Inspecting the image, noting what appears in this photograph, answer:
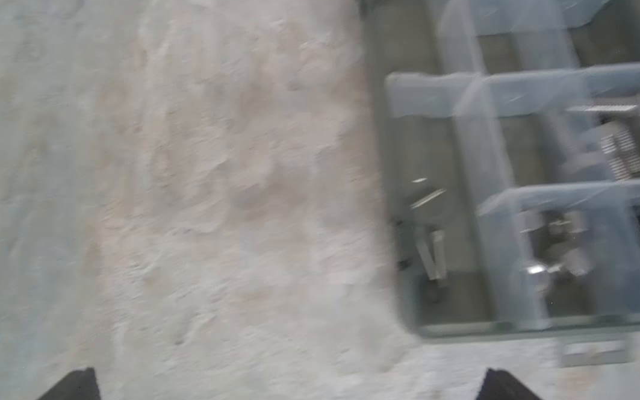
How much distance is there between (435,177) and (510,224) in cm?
6.9

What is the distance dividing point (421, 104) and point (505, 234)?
103 millimetres

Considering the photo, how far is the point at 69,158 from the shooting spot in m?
0.302

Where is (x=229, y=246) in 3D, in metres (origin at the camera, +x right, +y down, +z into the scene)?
(-0.067, 0.030, 0.291)

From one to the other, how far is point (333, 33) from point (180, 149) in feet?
0.527

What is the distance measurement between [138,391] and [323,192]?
17.3cm

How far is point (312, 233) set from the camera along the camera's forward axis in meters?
0.297

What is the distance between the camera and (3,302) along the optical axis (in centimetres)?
27.3

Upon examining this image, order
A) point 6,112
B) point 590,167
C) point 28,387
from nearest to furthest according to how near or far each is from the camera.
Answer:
point 28,387, point 590,167, point 6,112

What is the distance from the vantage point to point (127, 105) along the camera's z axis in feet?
1.038

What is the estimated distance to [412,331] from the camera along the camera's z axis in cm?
28.5

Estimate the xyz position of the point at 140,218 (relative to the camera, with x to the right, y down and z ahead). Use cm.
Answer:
(-13.3, 1.2, 29.3)

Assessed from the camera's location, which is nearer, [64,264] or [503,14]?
[64,264]

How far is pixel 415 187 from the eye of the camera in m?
0.309

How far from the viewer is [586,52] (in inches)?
13.80

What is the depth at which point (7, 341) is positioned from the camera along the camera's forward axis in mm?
267

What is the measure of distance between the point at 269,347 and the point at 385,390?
78 millimetres

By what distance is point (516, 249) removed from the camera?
0.254m

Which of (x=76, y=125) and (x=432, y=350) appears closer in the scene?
(x=432, y=350)

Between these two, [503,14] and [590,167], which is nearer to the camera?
[590,167]

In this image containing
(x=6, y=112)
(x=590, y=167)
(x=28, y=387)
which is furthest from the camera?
(x=6, y=112)

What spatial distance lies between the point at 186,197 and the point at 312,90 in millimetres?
128

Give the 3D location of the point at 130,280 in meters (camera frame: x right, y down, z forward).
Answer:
(-0.133, 0.052, 0.281)
